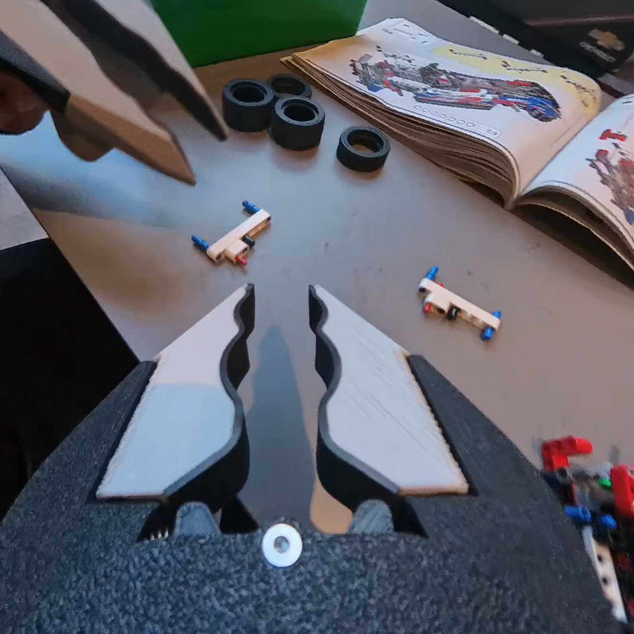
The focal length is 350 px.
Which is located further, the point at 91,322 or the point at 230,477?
the point at 91,322

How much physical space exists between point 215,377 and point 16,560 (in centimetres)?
4.8

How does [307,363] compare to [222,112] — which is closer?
[307,363]

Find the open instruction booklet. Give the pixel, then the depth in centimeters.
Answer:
(452, 100), 32.7 centimeters

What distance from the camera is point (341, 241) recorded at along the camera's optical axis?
0.824ft

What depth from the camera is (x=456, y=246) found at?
0.883ft

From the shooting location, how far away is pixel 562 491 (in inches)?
6.93

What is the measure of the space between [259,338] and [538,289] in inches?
7.95

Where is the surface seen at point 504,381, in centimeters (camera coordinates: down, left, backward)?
(3.8, -11.0, -21.9)

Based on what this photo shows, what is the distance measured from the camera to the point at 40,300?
0.983 feet

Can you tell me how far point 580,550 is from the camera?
0.059 metres

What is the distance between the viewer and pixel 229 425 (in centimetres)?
7.3

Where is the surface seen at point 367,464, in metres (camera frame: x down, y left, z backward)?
(0.029, -0.009, -0.068)

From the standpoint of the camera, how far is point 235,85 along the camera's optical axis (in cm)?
28.8

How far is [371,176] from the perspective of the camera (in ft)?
0.960

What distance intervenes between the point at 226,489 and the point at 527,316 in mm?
241

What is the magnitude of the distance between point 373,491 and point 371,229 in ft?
0.725

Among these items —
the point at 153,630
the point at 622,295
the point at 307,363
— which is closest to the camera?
the point at 153,630

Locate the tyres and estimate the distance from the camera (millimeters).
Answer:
(296,122), 273 millimeters
